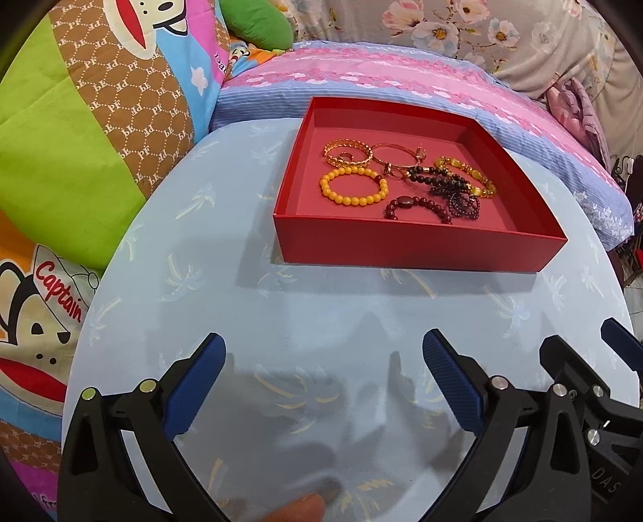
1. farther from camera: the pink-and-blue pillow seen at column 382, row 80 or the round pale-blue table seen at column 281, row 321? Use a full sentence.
Between the round pale-blue table seen at column 281, row 321 and the pink-and-blue pillow seen at column 382, row 80, the one that lies farther from the camera is the pink-and-blue pillow.
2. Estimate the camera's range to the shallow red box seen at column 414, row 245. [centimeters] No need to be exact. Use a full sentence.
The camera is separated from the shallow red box seen at column 414, row 245 by 15cm.
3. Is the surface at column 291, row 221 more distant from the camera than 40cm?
nope
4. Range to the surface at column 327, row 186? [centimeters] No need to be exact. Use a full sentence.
The camera sees the surface at column 327, row 186 at a depth of 23cm.
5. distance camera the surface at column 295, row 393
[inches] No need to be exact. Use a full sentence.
The camera sees the surface at column 295, row 393 at a depth of 5in.
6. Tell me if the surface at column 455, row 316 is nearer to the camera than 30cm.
yep
